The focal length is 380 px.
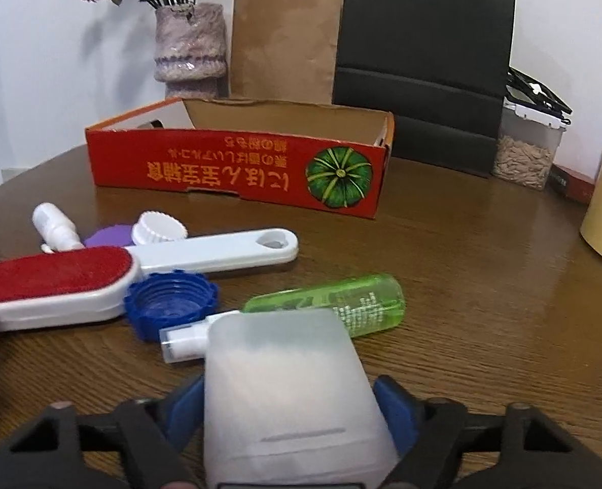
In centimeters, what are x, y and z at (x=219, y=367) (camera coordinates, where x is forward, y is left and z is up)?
(12.2, 2.8, -4.1)

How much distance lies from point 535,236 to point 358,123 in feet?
0.93

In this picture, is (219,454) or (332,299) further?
(332,299)

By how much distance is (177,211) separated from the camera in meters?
0.34

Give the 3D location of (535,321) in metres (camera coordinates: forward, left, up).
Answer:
(0.231, -0.171, -0.050)

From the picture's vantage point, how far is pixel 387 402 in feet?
0.36

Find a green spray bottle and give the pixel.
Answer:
(331, 304)

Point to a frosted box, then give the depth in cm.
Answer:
(290, 398), 10.9 cm

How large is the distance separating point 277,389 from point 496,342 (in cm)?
16.5

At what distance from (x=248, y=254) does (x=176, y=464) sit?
183 millimetres

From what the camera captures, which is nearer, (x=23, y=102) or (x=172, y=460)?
(x=172, y=460)

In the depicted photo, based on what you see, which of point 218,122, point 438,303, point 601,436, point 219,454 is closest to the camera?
point 219,454

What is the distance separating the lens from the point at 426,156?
1.770 feet

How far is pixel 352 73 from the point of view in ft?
1.72

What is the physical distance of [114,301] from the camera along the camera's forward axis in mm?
195

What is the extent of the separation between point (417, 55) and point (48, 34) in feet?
3.08

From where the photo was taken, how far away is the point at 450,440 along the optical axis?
6.8cm

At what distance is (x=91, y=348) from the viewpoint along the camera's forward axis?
183mm

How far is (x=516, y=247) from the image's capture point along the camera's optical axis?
327mm
